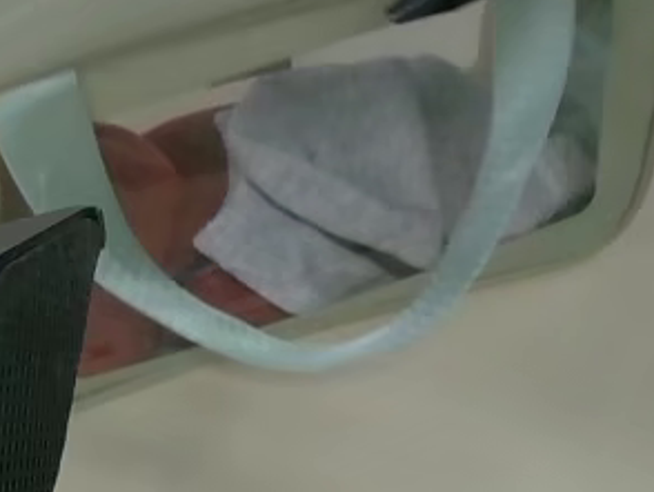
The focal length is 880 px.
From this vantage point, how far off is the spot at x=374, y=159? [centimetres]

31.1

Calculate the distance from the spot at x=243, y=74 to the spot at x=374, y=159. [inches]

3.2

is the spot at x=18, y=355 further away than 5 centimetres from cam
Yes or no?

yes

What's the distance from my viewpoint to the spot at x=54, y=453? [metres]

0.086

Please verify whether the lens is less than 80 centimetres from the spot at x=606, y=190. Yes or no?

yes

